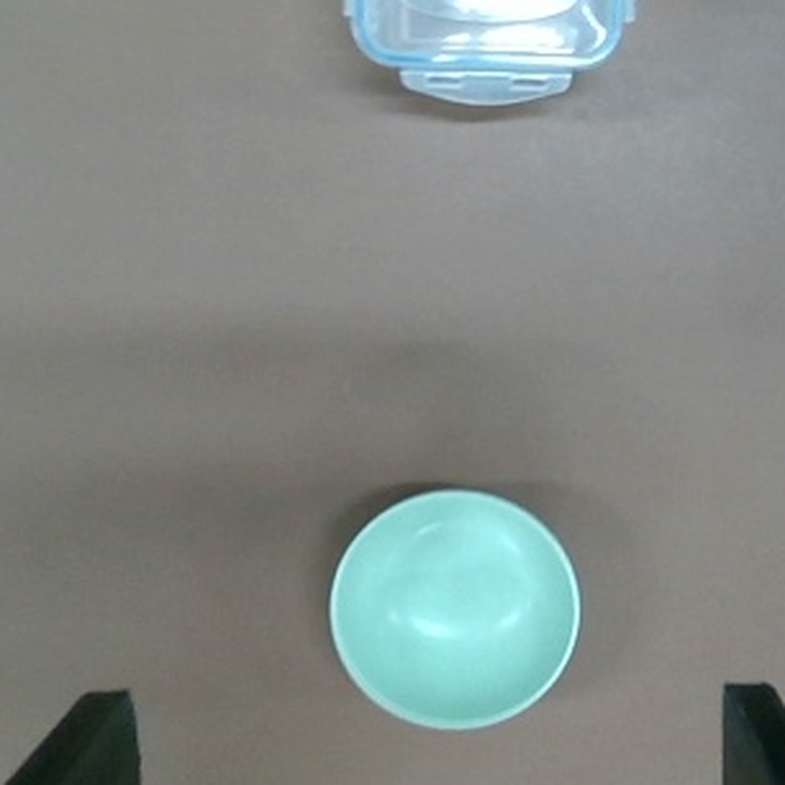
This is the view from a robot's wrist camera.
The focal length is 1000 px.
The green bowl at pixel x=457, y=611 has a width of 139 mm.
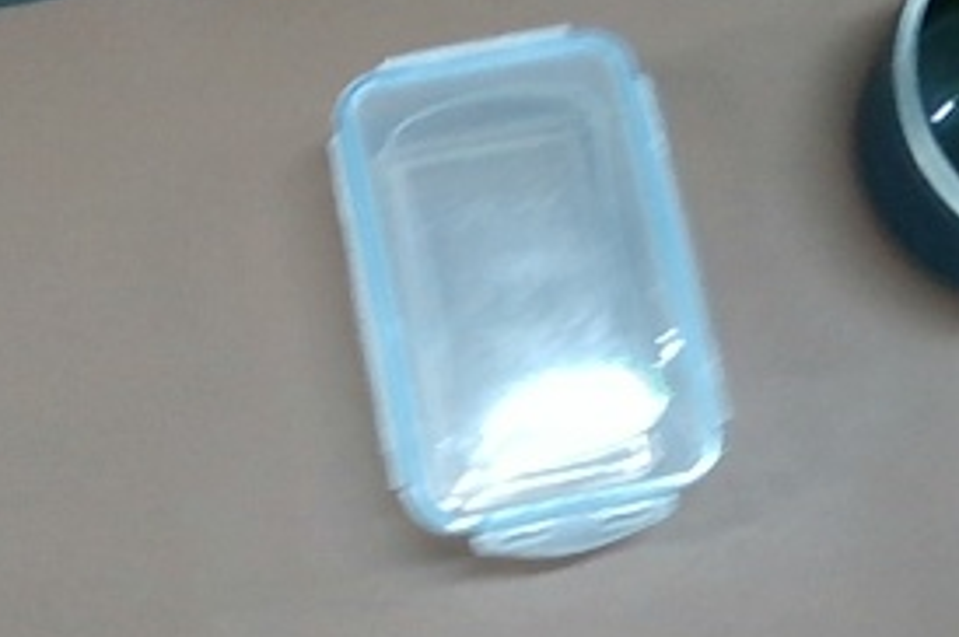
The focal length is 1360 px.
The container at pixel x=523, y=292 has a width of 148 mm.
